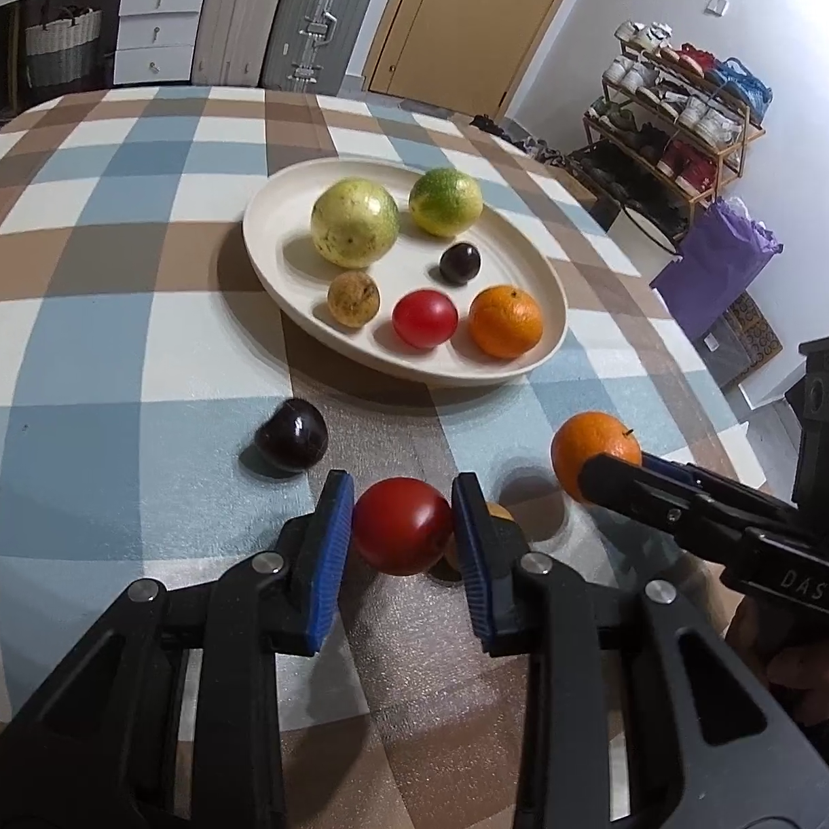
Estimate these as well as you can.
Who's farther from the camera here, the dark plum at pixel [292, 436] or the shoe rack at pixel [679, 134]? The shoe rack, I'd say.
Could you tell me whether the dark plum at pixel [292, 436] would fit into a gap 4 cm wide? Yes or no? yes
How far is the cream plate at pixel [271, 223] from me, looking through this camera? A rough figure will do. Approximately 22 cm.
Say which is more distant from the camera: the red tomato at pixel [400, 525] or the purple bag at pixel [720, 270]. The purple bag is more distant.
